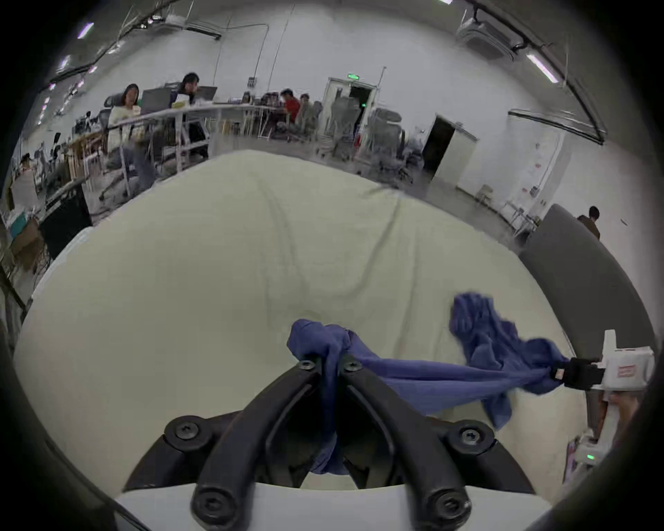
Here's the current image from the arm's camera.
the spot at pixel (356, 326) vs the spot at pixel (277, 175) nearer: the spot at pixel (356, 326)
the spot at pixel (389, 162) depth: 244 centimeters
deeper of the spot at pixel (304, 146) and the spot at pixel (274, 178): the spot at pixel (304, 146)
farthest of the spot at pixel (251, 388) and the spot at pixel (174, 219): the spot at pixel (174, 219)
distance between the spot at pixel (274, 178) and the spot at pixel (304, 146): 369 centimeters
